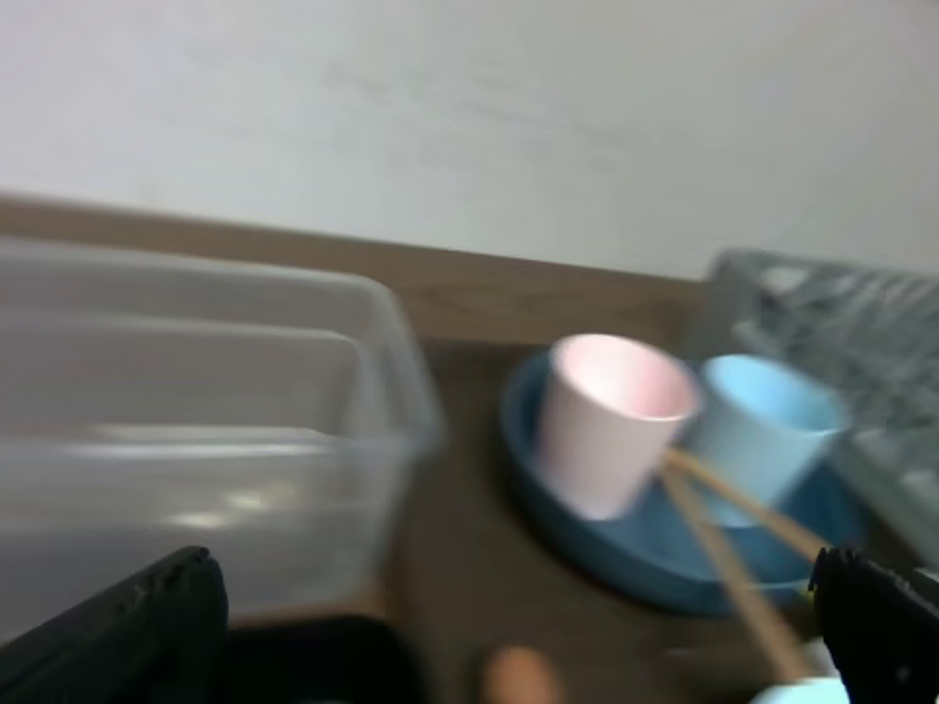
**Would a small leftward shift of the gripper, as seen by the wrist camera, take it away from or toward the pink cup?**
away from

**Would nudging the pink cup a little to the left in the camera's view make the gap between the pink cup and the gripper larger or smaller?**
smaller

